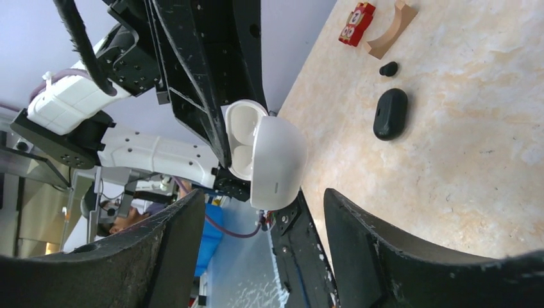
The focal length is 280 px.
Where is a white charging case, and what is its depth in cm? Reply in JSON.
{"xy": [269, 149], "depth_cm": 12.7}
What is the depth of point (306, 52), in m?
0.741
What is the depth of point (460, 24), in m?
0.303
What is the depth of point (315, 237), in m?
0.428
